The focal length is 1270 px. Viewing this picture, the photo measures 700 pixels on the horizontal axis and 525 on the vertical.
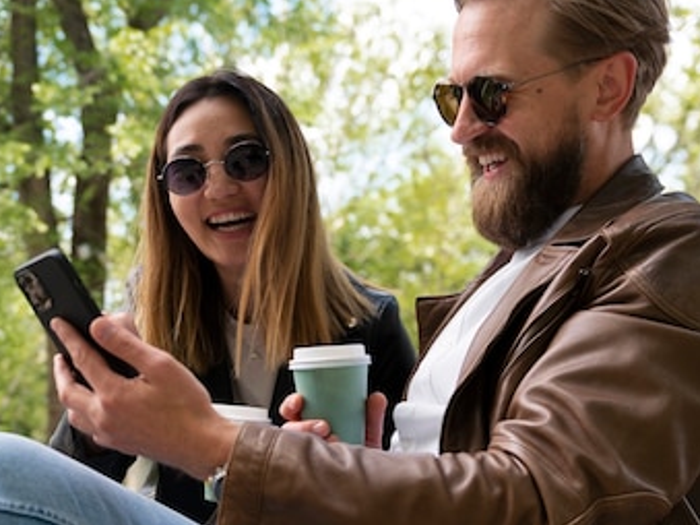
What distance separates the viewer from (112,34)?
6.77 meters

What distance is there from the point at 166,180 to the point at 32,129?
443 cm

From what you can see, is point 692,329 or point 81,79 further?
point 81,79

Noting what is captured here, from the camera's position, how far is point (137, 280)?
7.54 ft

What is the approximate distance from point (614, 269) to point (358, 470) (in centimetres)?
36

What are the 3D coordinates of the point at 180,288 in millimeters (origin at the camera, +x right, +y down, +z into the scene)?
(-297, 45, 2223)

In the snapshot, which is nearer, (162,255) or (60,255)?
(60,255)

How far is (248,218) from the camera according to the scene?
216 cm

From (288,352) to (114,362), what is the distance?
93 cm

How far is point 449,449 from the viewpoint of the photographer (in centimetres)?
129

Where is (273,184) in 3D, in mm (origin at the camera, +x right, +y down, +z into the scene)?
(-130, -131, 2160)

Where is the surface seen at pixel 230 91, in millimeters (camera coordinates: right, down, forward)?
(-209, -297, 2230)

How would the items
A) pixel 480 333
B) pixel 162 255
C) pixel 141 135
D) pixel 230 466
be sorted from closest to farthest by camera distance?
pixel 230 466 → pixel 480 333 → pixel 162 255 → pixel 141 135

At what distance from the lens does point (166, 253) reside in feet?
7.35

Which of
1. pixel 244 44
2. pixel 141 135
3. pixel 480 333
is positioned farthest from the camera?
pixel 244 44

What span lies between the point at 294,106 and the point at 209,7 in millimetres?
916

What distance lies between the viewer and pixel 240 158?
85.5 inches

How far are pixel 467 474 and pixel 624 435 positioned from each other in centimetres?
15

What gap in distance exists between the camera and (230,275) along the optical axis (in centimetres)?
222

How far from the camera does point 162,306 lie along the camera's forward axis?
219 cm

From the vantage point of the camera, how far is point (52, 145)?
6.29 meters

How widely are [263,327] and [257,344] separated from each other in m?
0.04

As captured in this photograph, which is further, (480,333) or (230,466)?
(480,333)
